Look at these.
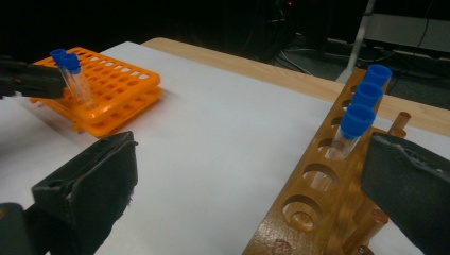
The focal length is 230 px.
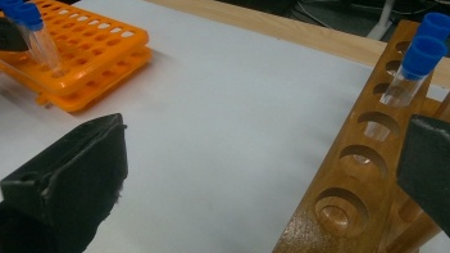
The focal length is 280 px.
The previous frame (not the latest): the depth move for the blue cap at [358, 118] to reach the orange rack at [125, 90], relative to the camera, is farther
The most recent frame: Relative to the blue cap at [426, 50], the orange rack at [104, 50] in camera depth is farther.
